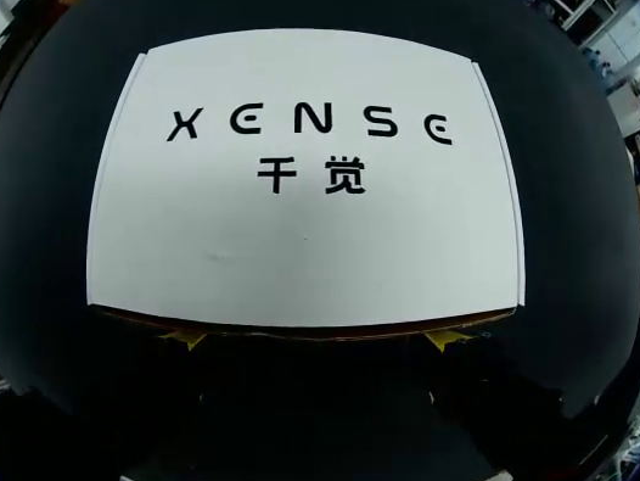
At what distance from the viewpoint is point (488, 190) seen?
8.5 centimetres

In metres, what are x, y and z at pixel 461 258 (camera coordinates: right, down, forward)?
(0.050, 0.007, 0.081)

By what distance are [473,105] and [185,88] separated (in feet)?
0.406

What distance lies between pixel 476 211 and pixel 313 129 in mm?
66

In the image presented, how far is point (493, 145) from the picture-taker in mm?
88

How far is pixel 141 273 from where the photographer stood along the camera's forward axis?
0.073 meters

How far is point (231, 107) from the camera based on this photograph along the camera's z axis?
0.080 metres

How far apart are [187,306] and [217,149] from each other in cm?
5.3

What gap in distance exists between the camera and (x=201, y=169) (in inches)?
3.05

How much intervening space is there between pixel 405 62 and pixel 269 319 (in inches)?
4.52

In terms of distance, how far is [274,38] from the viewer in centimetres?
8.5

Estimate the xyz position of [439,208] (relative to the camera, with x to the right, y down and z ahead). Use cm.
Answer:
(4.1, -1.1, 8.2)

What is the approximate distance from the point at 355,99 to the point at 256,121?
1.46 inches

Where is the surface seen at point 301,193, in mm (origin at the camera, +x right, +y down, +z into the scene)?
(-6, -15, 79)

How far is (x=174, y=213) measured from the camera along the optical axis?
76 mm

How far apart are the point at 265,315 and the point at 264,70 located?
3.53 inches

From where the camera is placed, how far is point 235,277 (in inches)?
2.96

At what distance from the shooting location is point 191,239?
0.247ft
